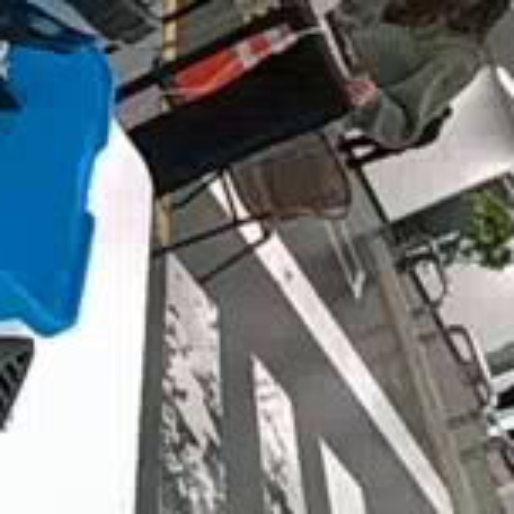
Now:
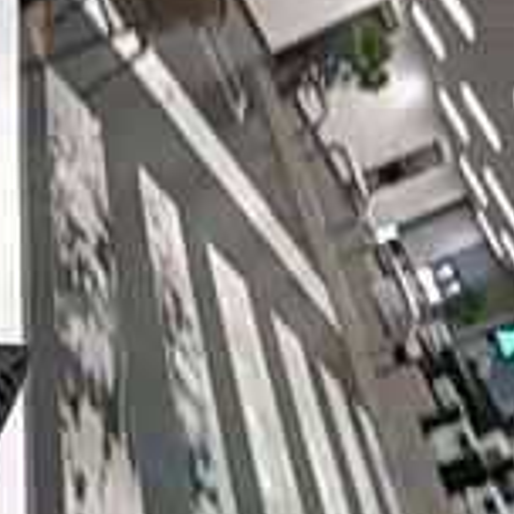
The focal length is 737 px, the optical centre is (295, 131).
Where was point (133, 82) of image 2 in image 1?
[254, 268]
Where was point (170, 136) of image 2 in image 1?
[290, 325]
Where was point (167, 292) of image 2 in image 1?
[277, 504]
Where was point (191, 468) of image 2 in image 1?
out of view
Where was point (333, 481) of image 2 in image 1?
out of view
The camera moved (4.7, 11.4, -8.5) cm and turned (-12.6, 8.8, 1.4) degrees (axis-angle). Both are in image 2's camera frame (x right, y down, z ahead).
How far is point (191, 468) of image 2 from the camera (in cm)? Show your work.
Same point in image 1: out of view, so can't triangulate
Depth: about 250.9 cm
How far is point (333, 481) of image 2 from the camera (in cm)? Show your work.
Same point in image 1: out of view, so can't triangulate
Depth: about 416.9 cm
